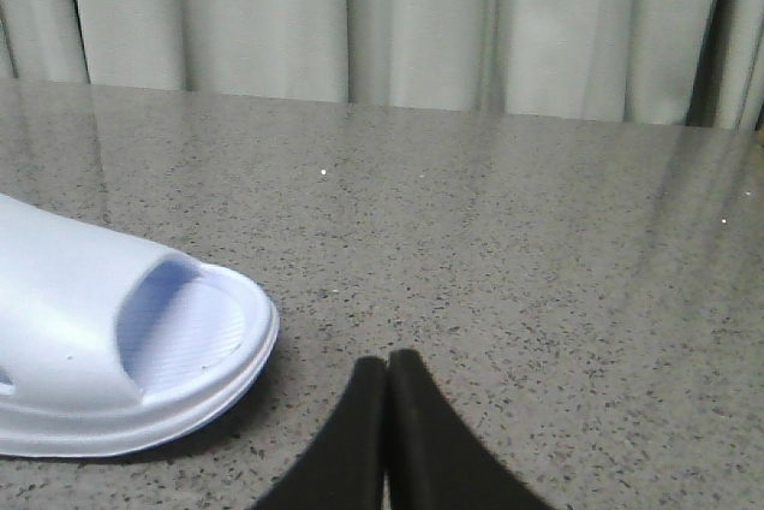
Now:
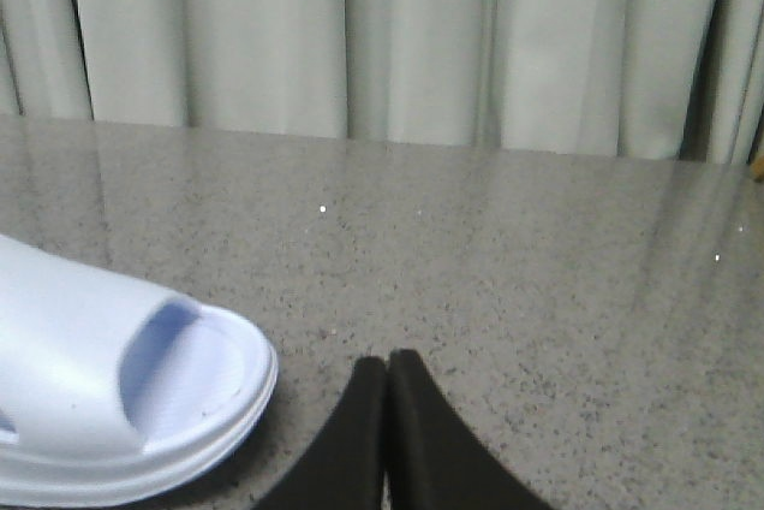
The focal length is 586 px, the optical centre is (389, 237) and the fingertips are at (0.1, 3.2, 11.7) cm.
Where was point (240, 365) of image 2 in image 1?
[240, 322]
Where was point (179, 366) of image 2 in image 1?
[178, 321]
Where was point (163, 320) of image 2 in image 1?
[162, 277]
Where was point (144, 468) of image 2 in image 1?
[143, 420]
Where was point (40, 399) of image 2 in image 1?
[36, 352]
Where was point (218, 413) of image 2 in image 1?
[217, 367]
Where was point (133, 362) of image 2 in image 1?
[131, 317]
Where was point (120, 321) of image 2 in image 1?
[117, 278]
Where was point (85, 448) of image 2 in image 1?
[83, 399]
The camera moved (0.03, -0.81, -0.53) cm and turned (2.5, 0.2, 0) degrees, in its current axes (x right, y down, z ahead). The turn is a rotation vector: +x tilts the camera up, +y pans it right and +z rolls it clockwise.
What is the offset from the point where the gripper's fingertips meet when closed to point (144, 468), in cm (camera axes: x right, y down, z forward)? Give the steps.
Same point in image 1: (143, 420)
Lens distortion: small
With the camera's turn undone = (143, 420) rotated by (-2.5, -0.2, 0) degrees = (137, 449)
Parallax in y = 449 − 468 = -19 px
Pixels from centre = 449 − 237 = 212 px
Depth = (focal length × move down − pixels from centre × move ahead) ÷ parallax = (586 × (-0.81) − 212 × (-0.53)) ÷ (-19) = (-474.66 − (-112.36)) ÷ (-19) = -362.3 ÷ (-19) = 19.1 cm
Right of the camera ≈ -7.9 cm
Down from the camera ≈ 7.4 cm
From the fingertips = (right, down, depth) − fingertips = (-7.9, 7.4, 19.1) − (0.1, 3.2, 11.7) = (-8.0, 4.2, 7.4) cm
Between the fingers? no
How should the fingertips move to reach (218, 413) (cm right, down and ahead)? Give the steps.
Same point in image 1: (217, 367)
Lens distortion: small
With the camera's turn undone = (217, 367) rotated by (-2.5, -0.2, 0) degrees = (213, 394)
Parallax in y = 394 − 413 = -19 px
Pixels from centre = 394 − 237 = 157 px
Depth = (focal length × move down − pixels from centre × move ahead) ÷ parallax = (586 × (-0.81) − 157 × (-0.53)) ÷ (-19) = (-474.66 − (-83.21)) ÷ (-19) = -391.45 ÷ (-19) = 20.6 cm
Right of the camera = (x − centre x) × depth ÷ focal length = (218 − 389) × 20.6 ÷ 586 = -6.0 cm
Down from the camera = (y − centre y) × depth ÷ focal length = (413 − 237) × 20.6 ÷ 586 = 6.2 cm
From the fingertips = (right, down, depth) − fingertips = (-6.0, 6.2, 20.6) − (0.1, 3.2, 11.7) = (-6.1, 3.0, 8.9) cm
Between the fingers? no
